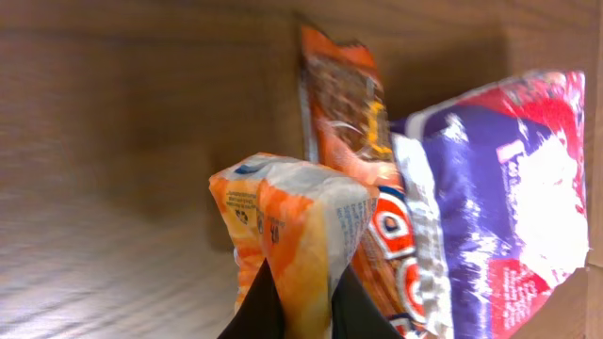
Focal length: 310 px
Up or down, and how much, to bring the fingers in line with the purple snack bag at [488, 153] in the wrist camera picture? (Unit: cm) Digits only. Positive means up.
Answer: 2.0
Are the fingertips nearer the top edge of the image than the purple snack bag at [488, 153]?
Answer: no
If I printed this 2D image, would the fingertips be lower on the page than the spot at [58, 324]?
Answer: no
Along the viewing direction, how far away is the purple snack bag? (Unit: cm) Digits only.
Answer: 13.6
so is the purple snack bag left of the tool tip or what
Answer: no
